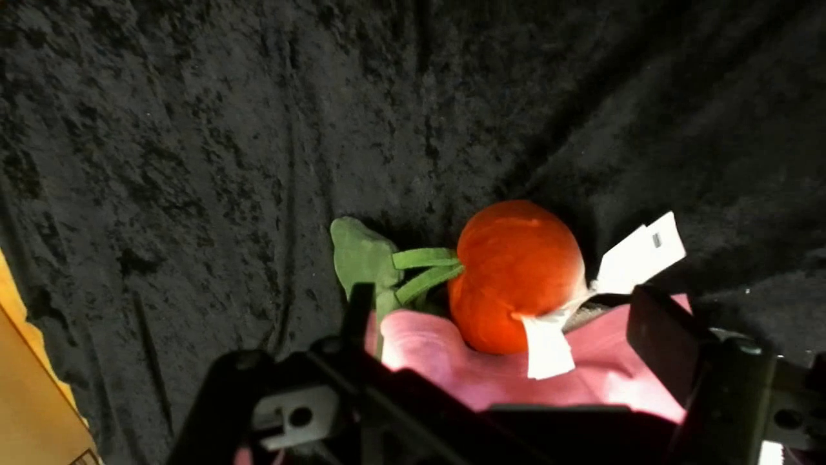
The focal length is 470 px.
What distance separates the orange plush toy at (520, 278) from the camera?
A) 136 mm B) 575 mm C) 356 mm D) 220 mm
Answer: D
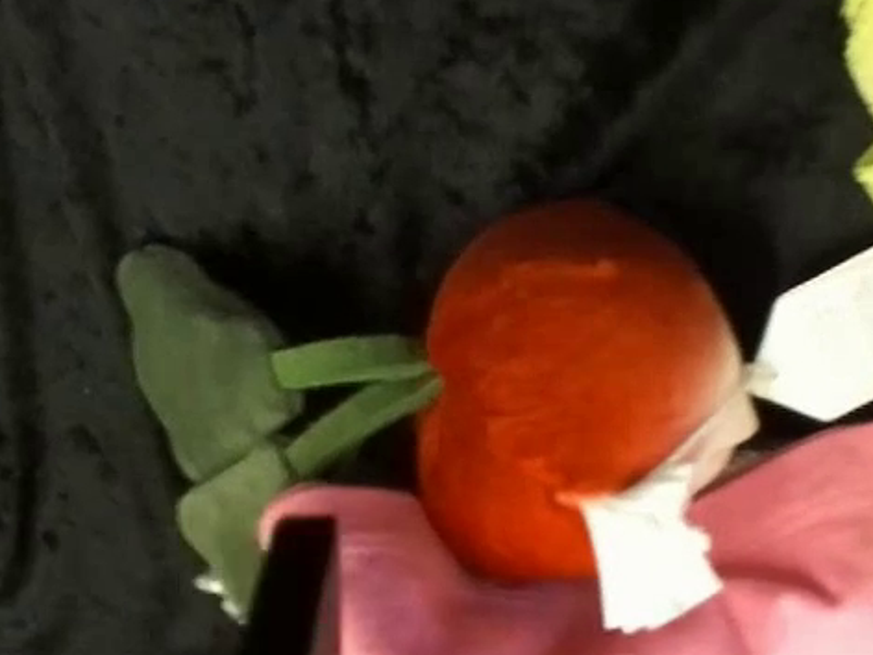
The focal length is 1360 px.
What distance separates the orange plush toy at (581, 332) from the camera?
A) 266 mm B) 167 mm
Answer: A
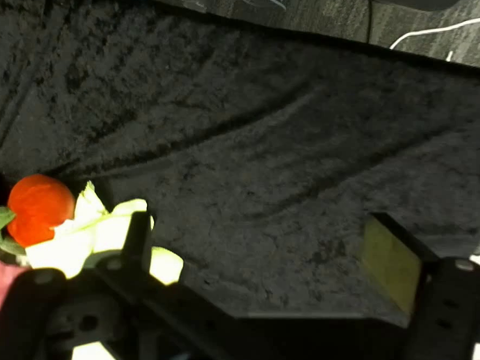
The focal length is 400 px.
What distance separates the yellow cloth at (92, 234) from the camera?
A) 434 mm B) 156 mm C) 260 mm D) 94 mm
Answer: A
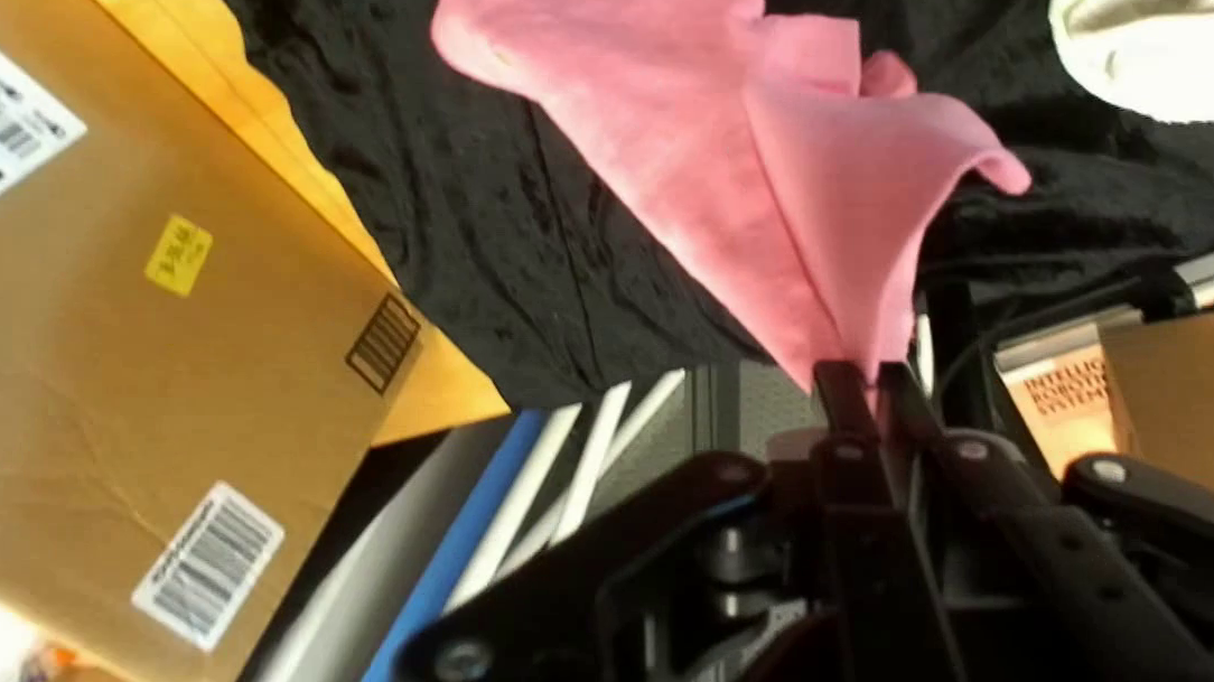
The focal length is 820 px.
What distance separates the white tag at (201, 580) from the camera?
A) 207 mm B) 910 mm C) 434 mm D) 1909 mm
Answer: C
